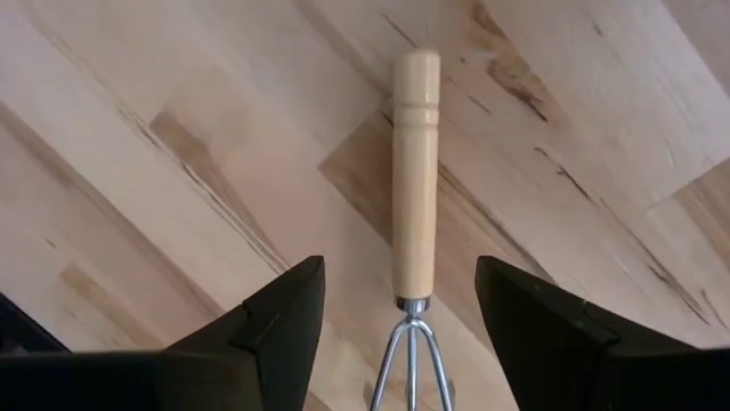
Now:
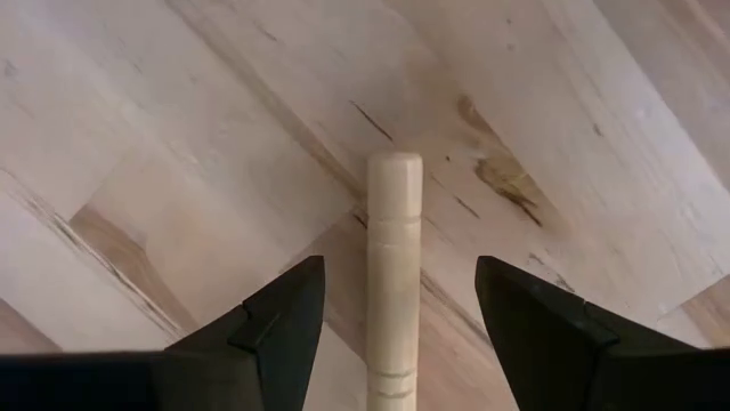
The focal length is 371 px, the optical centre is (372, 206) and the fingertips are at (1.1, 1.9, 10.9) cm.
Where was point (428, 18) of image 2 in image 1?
out of view
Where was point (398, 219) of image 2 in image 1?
[419, 106]
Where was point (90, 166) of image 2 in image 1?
[166, 74]
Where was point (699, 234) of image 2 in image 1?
[691, 124]
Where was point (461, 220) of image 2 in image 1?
[475, 118]
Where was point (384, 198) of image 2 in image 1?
[406, 88]
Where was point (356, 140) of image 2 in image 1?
[384, 47]
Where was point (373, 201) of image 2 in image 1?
[397, 95]
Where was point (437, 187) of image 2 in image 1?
[454, 88]
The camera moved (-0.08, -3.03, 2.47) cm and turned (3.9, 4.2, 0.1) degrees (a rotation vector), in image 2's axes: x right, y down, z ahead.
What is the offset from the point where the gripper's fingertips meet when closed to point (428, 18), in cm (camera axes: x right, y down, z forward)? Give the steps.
Same point in image 1: out of view, so can't triangulate
Depth ≈ 11.2 cm
Right of the camera = (x - centre x) · depth / focal length = (428 - 372) · 11.2 / 371 = 1.7 cm
Down from the camera = (y - centre y) · depth / focal length = (18 - 206) · 11.2 / 371 = -5.7 cm
From the fingertips = (right, down, depth) - fingertips = (1.7, -5.7, 11.2) - (1.1, 1.9, 10.9) = (0.6, -7.6, 0.3) cm
Is that point where the fingertips would close? no
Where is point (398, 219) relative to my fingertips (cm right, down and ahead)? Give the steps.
Same point in image 1: (419, 106)
Lens distortion: small
Corrected for the turn = (419, 106) rotated by (-3.9, -4.2, -0.1) degrees = (391, 133)
Disparity in y = 133 - 219 = -86 px
Pixels from centre = 133 - 206 = -73 px
Depth = (focal length · move down - pixels from centre · move ahead) / disparity = (371 · (-3.03) - (-73) · 2.47) / (-86) = (-1124.13 - (-180.31)) / (-86) = -943.82 / (-86) = 11.0 cm
Right of the camera = (x - centre x) · depth / focal length = (398 - 372) · 11.0 / 371 = 0.8 cm
Down from the camera = (y - centre y) · depth / focal length = (219 - 206) · 11.0 / 371 = 0.4 cm
From the fingertips = (right, down, depth) - fingertips = (0.8, 0.4, 11.0) - (1.1, 1.9, 10.9) = (-0.3, -1.5, 0.1) cm
Is that point where the fingertips would close? maybe
